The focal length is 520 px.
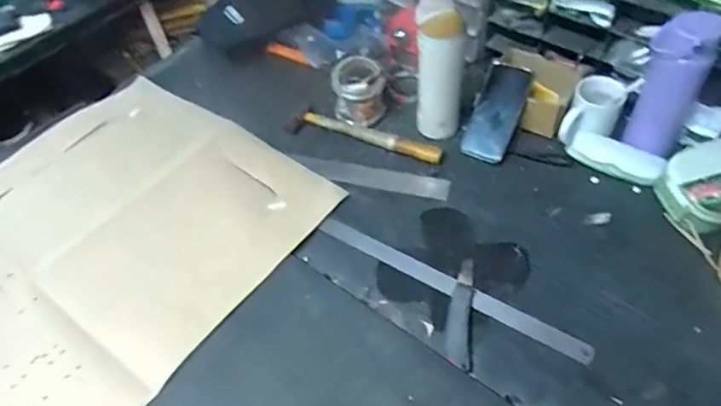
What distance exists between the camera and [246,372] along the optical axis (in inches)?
27.19

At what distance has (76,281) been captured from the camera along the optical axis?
771 millimetres

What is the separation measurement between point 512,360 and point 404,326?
15.4 centimetres

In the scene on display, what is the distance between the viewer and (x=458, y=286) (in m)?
0.769

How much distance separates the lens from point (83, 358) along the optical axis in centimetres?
71.7

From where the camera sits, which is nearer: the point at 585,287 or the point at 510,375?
the point at 510,375

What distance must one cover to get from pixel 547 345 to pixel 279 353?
36.2 cm

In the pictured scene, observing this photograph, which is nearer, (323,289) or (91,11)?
(323,289)

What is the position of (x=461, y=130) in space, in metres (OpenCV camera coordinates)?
(0.188, -0.134, 0.969)

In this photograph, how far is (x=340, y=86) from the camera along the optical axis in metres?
0.962

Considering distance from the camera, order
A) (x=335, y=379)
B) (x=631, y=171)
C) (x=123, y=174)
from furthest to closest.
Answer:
(x=123, y=174)
(x=631, y=171)
(x=335, y=379)

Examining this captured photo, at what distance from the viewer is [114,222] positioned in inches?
33.13

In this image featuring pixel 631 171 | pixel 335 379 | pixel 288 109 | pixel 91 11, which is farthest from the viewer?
pixel 91 11

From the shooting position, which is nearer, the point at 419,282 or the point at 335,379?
the point at 335,379

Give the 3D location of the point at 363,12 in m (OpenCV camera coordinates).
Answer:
(0.006, -0.410, 1.119)

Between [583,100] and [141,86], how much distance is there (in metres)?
0.863

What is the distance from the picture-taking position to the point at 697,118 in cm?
86.2

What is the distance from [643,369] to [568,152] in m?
0.380

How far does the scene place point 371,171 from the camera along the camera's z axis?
938 millimetres

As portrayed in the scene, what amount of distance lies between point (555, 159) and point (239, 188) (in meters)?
0.553

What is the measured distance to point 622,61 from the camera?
881 mm

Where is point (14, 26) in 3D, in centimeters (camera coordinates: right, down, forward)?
(-125.2, -64.1, 188.6)

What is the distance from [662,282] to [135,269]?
785 mm
